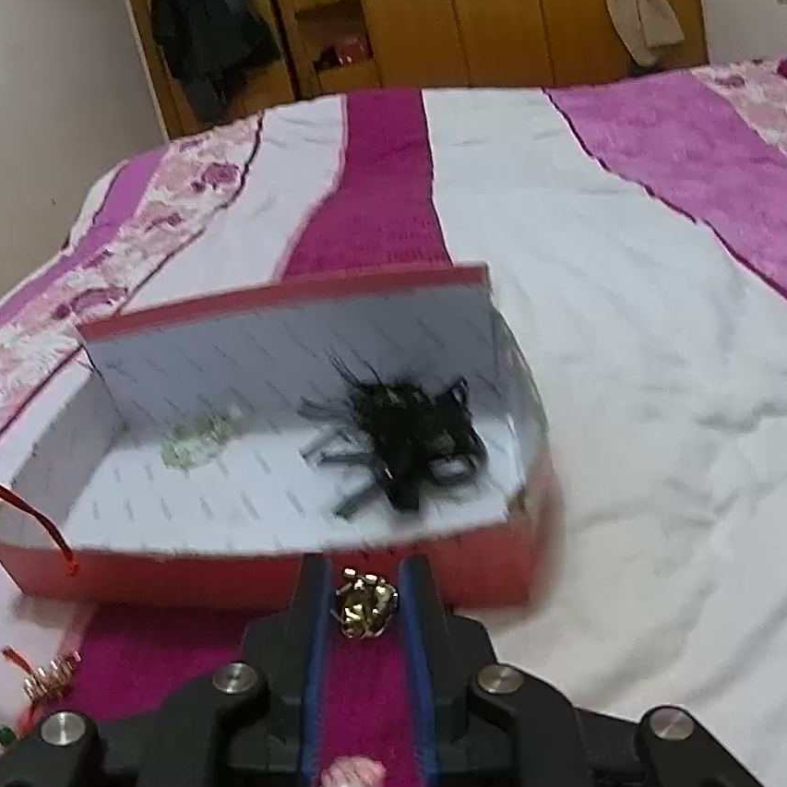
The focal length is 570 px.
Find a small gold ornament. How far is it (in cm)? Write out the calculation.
Location: (365, 606)
Opposite edges: (356, 639), (372, 574)
Apparent size = √((372 - 356)² + (639 - 574)²) = 67 px
Physical size ≈ 1.5 cm
Distance = focal length × physical size / apparent size = 570 × 1.5 / 67 = 12.8 cm
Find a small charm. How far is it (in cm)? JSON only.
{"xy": [47, 680], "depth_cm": 21.7}
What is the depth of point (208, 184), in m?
1.076
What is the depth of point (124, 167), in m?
1.253
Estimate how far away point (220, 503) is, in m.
0.303
